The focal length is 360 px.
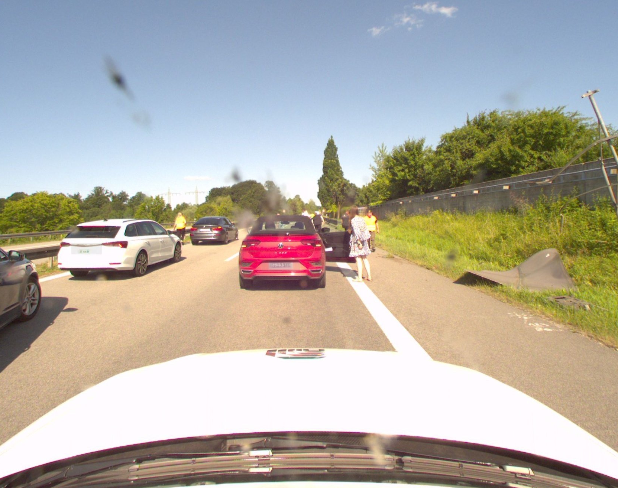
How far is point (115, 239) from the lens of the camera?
818 cm

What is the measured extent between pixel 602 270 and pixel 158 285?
9.51 m

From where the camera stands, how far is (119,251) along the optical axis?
8.23 m

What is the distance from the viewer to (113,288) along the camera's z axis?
25.0 ft

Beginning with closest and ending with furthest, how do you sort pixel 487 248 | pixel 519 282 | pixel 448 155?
pixel 519 282 < pixel 487 248 < pixel 448 155

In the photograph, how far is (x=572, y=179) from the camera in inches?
459

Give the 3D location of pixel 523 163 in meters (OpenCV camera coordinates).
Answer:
(9.11, -3.45, 15.65)

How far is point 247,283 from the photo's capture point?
7.46 meters

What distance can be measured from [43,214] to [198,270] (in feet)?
129

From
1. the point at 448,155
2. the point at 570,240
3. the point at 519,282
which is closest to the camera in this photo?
the point at 519,282

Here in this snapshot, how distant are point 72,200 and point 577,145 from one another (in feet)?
157

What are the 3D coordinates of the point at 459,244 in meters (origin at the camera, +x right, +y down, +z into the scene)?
(5.91, -0.01, 14.65)

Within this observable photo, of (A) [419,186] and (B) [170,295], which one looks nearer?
(B) [170,295]

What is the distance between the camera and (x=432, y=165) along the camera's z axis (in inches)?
860

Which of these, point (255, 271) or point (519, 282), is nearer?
point (255, 271)

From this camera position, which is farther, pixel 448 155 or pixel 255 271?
pixel 448 155

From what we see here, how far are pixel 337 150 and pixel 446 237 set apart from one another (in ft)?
168

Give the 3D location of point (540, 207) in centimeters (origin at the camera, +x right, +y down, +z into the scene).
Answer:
(791, -130, 1281)

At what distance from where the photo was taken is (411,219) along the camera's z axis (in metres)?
24.2

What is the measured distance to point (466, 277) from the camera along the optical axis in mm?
8461

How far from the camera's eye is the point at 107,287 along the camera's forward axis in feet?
25.2

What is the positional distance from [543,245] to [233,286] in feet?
28.9

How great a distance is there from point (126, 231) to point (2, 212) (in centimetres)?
4136
